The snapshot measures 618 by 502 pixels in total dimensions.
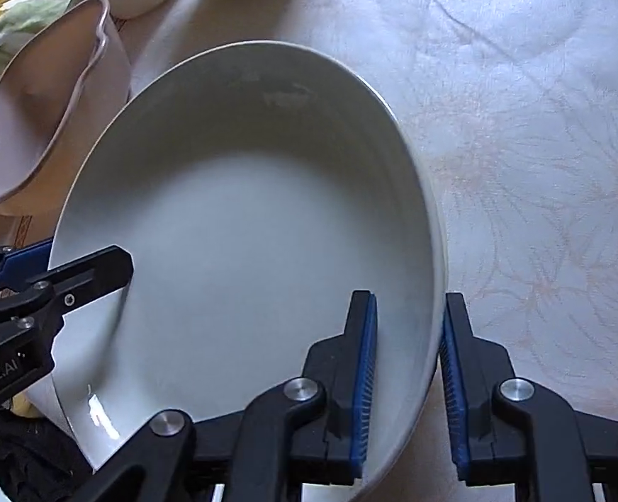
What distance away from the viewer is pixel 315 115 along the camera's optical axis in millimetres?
150

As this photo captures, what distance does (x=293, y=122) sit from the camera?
6.15 inches

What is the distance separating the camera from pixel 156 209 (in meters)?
0.18

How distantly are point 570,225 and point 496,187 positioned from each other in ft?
0.11

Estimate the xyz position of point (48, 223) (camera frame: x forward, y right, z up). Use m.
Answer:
(0.272, -0.189, 0.013)

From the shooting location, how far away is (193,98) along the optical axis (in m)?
0.18

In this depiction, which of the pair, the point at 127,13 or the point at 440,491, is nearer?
the point at 440,491

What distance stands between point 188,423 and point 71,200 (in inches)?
6.10

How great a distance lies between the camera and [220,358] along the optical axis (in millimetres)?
150

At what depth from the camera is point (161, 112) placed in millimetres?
184

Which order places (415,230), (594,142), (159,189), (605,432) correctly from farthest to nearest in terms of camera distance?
(159,189), (594,142), (415,230), (605,432)

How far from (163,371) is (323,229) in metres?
0.09

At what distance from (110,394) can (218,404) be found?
53 mm

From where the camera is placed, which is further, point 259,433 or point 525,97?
point 525,97

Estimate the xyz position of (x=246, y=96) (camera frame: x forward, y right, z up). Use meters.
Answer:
(0.165, -0.026, 0.060)

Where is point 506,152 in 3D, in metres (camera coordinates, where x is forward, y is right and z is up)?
(0.161, 0.079, 0.039)

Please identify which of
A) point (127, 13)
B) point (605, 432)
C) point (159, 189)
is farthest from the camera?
point (127, 13)

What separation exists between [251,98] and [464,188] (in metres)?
0.09

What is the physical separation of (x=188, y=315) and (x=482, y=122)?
0.468ft

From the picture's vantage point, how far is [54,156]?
0.640 feet

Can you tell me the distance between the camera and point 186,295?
0.16m

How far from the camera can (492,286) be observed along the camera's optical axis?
0.15 metres

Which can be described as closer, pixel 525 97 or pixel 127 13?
pixel 525 97
